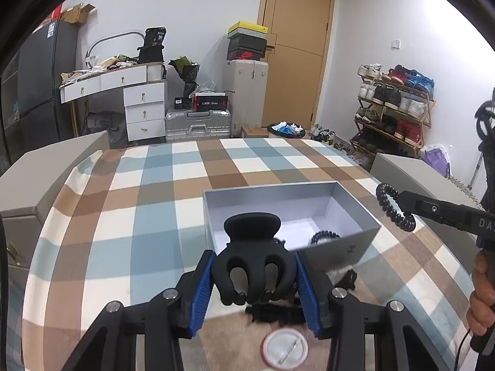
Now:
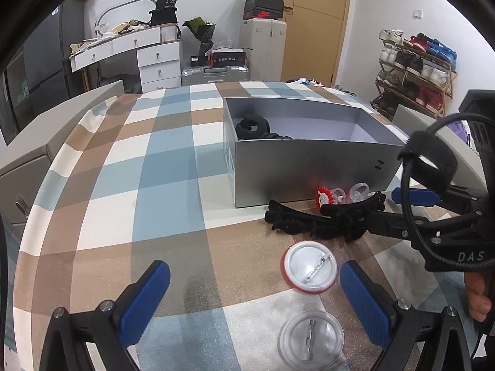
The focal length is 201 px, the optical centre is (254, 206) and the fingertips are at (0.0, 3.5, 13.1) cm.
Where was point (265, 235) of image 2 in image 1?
[247, 324]
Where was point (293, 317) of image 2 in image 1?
out of view
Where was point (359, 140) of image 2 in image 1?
[333, 220]
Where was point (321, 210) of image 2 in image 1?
[295, 301]
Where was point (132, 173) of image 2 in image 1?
[122, 256]
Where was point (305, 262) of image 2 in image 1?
[280, 346]
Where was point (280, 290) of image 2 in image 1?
[260, 369]
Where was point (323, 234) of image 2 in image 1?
[297, 320]
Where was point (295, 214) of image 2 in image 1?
[271, 308]
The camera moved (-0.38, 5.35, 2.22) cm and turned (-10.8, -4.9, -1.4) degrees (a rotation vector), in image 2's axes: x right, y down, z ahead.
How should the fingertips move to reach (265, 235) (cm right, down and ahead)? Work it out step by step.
Match in image 1: (247, 324)
Lens distortion: too large to triangulate
Estimated depth ≈ 15.3 cm
Right of the camera = (x − centre x) × depth / focal length = (265 − 254) × 15.3 / 201 = 0.8 cm
Down from the camera = (y − centre y) × depth / focal length = (235 − 206) × 15.3 / 201 = 2.2 cm
From the fingertips = (right, down, depth) − fingertips = (0.8, 2.2, 15.3) − (0.0, 3.5, 13.1) = (0.8, -1.3, 2.2) cm
Is that point where the fingertips would close? no
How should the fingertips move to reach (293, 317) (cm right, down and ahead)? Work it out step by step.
Match in image 1: out of view, so can't triangulate
Estimated depth ≈ 11.2 cm
Right of the camera ≈ 2.4 cm
Down from the camera ≈ 7.0 cm
From the fingertips = (right, down, depth) − fingertips = (2.4, 7.0, 11.2) − (0.0, 3.5, 13.1) = (2.4, 3.5, -1.9) cm
Is that point where the fingertips would close? no
